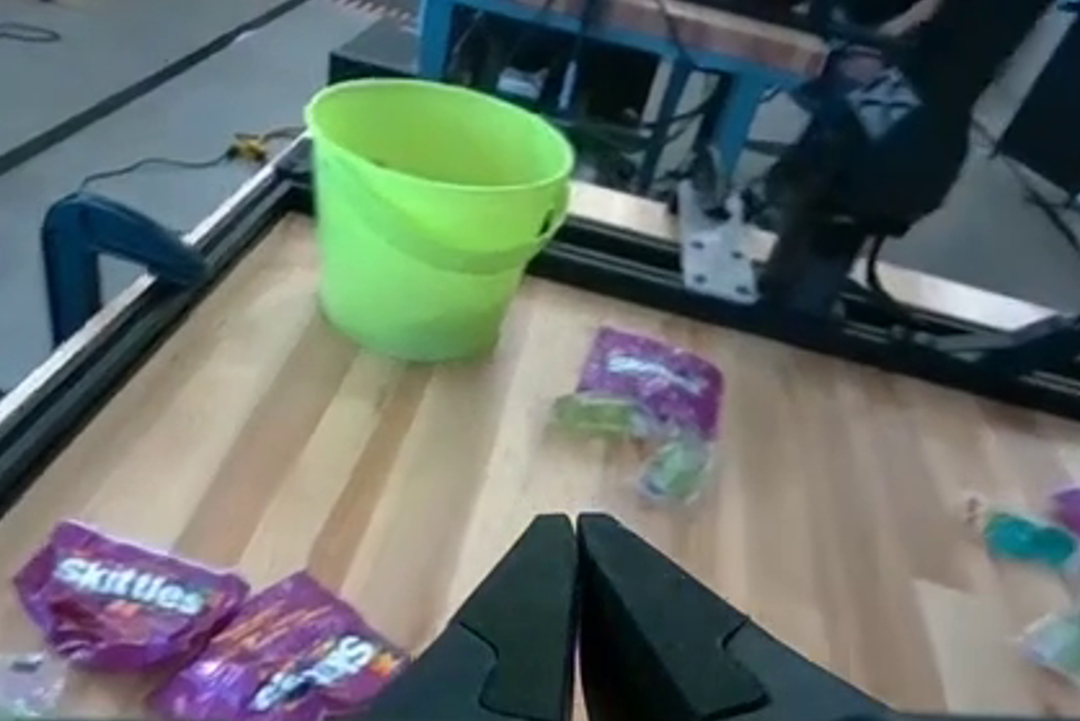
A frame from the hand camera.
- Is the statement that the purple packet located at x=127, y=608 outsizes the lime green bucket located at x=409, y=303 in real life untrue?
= yes
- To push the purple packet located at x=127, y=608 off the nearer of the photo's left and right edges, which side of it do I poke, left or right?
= right
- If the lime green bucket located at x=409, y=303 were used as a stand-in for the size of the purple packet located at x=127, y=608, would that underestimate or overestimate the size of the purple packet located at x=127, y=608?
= overestimate
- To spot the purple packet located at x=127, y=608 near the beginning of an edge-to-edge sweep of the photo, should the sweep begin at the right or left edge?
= left
